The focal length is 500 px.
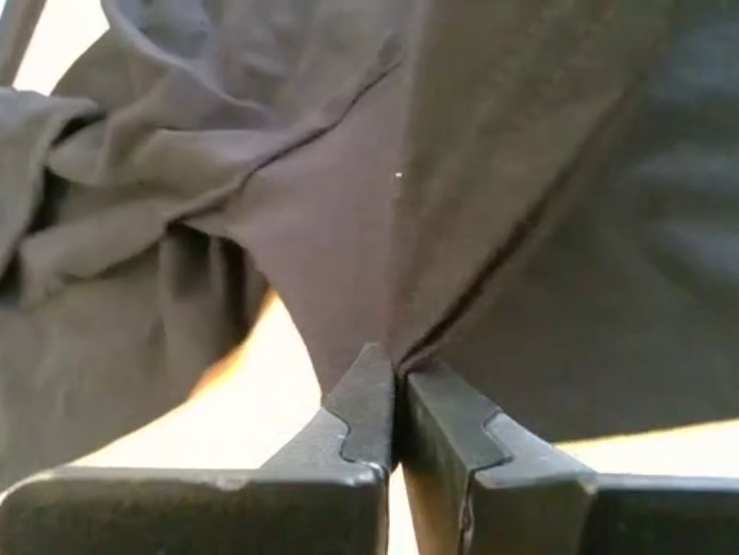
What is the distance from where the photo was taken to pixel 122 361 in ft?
0.867

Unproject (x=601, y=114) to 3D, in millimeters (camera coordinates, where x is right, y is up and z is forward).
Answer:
(51, 36, 114)

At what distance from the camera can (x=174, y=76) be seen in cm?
26.0

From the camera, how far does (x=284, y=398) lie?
0.696 ft

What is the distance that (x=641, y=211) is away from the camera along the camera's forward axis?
0.158 m

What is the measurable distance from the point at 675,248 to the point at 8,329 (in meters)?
0.393

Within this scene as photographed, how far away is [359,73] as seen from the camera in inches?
9.31

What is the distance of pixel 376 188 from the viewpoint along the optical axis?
0.210m

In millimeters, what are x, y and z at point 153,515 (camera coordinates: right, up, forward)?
(-16, -18, 35)

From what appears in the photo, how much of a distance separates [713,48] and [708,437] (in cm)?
11.5

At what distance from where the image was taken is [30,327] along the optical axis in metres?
0.321

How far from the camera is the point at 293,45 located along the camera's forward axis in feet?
0.865

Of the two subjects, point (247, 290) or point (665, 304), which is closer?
point (665, 304)

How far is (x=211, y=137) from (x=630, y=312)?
205mm

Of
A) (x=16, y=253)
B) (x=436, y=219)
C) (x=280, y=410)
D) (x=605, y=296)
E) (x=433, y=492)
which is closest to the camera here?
(x=433, y=492)

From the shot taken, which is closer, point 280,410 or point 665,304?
point 665,304

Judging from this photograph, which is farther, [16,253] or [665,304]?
[16,253]

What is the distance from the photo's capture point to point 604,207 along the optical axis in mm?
162

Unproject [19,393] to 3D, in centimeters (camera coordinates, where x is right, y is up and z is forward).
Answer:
(-23.0, -7.6, 30.7)

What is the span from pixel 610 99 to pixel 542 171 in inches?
0.82

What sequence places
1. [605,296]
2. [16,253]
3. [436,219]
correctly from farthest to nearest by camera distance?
[16,253] → [605,296] → [436,219]

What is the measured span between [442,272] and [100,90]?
1.238ft

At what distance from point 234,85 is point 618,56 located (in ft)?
0.685
